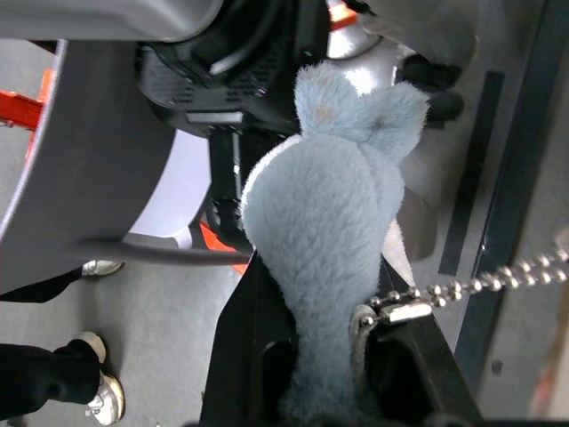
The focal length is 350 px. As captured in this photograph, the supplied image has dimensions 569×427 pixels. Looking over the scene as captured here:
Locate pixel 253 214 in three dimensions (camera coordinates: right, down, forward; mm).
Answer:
(-5, 0, 73)

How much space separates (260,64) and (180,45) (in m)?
0.037

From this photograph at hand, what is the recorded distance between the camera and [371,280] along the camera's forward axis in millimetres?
68

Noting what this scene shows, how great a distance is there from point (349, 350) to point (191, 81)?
6.08 inches

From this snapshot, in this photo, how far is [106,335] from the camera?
1.090 m

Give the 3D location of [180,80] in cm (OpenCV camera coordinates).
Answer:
(-5.0, -6.7, 17.7)

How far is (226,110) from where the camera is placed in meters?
0.176

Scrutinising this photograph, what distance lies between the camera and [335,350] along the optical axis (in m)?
0.064

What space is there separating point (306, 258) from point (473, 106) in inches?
30.80

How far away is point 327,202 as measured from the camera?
66 mm

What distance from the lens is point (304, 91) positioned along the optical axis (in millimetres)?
88

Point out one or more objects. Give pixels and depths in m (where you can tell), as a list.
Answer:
- grey fuzzy ball (333, 231): 0.066 m
- bead chain (471, 285)

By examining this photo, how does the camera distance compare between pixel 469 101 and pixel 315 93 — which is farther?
pixel 469 101

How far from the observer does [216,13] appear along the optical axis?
0.153m

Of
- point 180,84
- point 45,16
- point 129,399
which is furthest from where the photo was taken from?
point 129,399

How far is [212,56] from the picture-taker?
16.3 centimetres

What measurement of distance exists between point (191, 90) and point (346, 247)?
143 millimetres

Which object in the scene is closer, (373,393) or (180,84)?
(373,393)
